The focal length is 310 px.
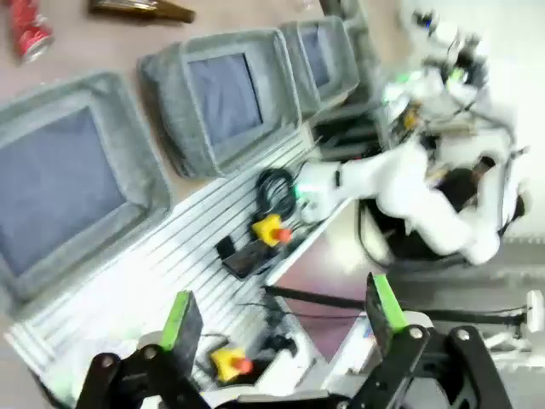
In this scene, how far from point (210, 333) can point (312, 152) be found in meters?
0.690

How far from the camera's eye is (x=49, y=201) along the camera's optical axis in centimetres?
33.4

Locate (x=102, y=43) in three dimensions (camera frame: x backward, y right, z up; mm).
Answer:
(-377, -261, 255)

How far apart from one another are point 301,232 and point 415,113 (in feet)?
5.486

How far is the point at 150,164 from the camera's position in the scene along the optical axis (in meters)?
0.410

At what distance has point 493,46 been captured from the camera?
2273 millimetres

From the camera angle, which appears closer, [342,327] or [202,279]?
[202,279]

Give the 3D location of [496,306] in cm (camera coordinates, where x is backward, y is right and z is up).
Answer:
(-253.0, 235.6, -102.0)

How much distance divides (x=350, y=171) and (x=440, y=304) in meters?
2.946

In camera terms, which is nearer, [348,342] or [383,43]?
[348,342]

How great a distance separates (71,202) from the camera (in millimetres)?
359

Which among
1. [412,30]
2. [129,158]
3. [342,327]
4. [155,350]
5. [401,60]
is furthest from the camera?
[412,30]

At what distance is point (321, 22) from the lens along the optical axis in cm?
77.9

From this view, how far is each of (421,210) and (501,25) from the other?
2.992 metres

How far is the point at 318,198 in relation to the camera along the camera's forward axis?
97.2 centimetres

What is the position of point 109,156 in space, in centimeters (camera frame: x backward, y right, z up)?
(-40.1, -23.6, 7.7)

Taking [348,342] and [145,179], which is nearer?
[145,179]

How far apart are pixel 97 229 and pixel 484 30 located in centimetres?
356.6

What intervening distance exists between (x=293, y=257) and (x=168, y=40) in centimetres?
67.4

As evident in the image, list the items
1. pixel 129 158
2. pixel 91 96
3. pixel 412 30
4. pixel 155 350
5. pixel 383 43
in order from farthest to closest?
1. pixel 412 30
2. pixel 383 43
3. pixel 129 158
4. pixel 91 96
5. pixel 155 350

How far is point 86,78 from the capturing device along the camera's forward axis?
1.017 ft

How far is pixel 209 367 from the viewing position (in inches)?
27.35

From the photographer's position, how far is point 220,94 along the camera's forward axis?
55.9cm
